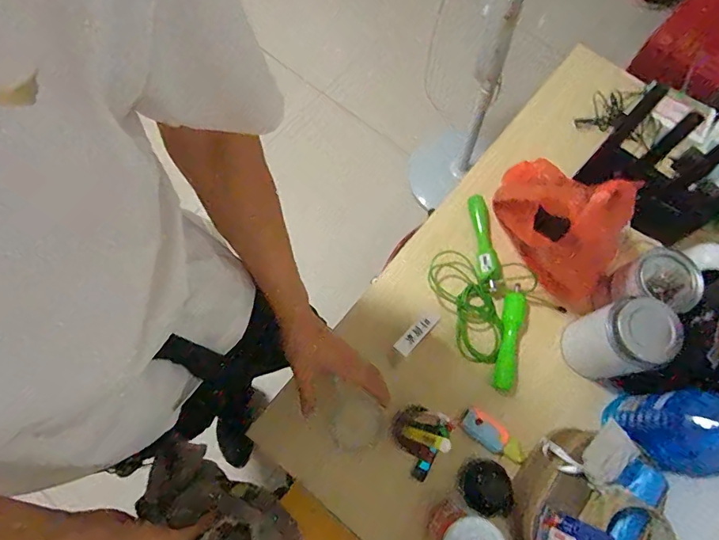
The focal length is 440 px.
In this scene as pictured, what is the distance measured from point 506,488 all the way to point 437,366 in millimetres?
239

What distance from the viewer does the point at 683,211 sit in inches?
31.57

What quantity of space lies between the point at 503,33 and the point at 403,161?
642 mm

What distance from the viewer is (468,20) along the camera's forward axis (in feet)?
3.700

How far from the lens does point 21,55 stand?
21.9 cm

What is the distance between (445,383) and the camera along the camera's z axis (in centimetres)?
80.6

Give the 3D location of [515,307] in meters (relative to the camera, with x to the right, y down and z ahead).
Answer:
(0.255, 0.061, 0.714)

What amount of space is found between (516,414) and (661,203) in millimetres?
487

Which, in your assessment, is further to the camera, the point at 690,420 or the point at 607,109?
the point at 607,109

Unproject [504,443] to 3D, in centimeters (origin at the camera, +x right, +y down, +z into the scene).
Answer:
(22.1, 26.4, 66.3)

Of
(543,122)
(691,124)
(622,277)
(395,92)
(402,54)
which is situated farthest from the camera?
(395,92)

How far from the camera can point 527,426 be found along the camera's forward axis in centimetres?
74.6

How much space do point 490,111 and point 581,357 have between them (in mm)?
867

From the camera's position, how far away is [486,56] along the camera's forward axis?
46.43 inches

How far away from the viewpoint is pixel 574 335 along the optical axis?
72.3 centimetres

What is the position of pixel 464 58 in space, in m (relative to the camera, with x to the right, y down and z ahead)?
(0.292, -0.585, 1.229)

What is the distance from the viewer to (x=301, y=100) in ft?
5.368

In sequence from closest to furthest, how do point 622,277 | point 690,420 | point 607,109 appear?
point 690,420
point 622,277
point 607,109

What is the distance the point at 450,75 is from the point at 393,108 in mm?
331

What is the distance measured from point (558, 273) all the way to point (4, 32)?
719 millimetres

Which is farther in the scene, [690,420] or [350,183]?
[350,183]

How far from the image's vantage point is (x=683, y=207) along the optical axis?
2.631 ft

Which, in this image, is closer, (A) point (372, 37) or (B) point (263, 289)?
(B) point (263, 289)
